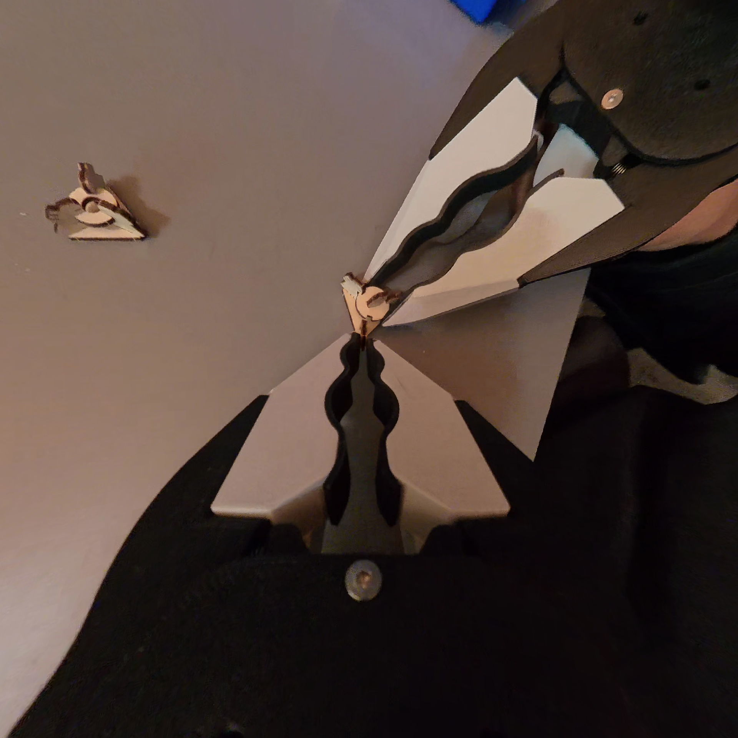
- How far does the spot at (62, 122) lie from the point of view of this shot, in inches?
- 5.6 in
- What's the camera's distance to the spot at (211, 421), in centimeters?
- 13.8 cm
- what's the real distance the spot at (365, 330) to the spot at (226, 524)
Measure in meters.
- 0.115 m
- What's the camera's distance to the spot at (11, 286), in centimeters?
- 12.6 cm
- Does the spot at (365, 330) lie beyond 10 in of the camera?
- no
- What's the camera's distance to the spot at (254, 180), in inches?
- 6.4 in
